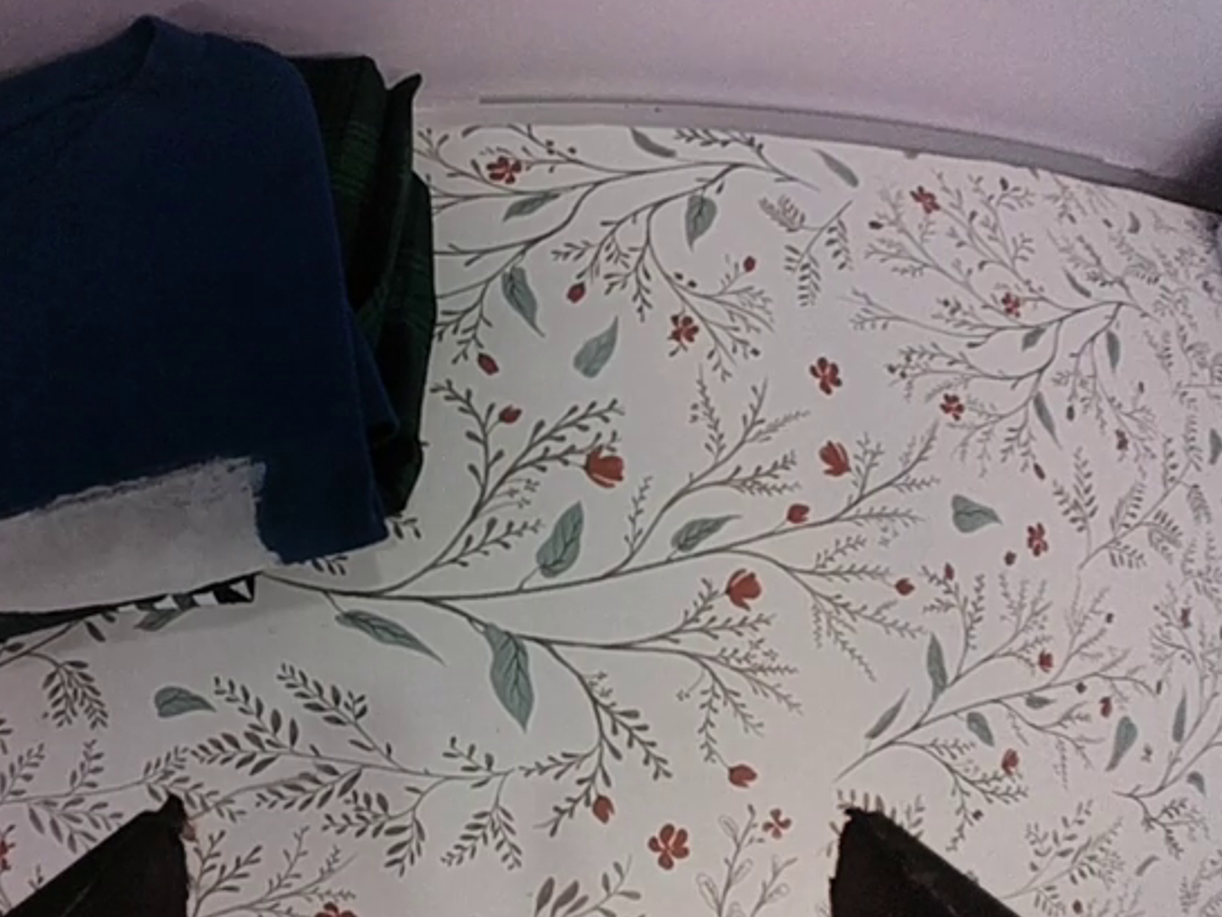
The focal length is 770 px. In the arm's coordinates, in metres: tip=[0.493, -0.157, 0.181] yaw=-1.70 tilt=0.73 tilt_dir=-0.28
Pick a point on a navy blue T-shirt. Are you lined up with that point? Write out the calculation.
Navy blue T-shirt: pixel (73, 286)
Going straight down, the gripper lands at: (449, 755)
Error right in the picture ≈ -0.119 m
Error up in the picture ≈ 0.134 m
Picture right, in the arm's axes = (cos(yaw), sin(yaw)) = (cos(-1.70), sin(-1.70)) = (-0.129, -0.992)
Picture up, in the arm's axes = (-sin(yaw), cos(yaw)) = (0.992, -0.129)
Move = error right × picture right + error up × picture up = -0.119 × (-0.129, -0.992) + 0.134 × (0.992, -0.129) = (0.148, 0.101) m
Target = tip + move = (0.493, -0.157) + (0.148, 0.101) = (0.641, -0.056) m
Distance to move = √(0.148² + 0.101²) = 0.179 m
Lined up (within 0.02 m)? 0.179 ≥ 0.02, so no
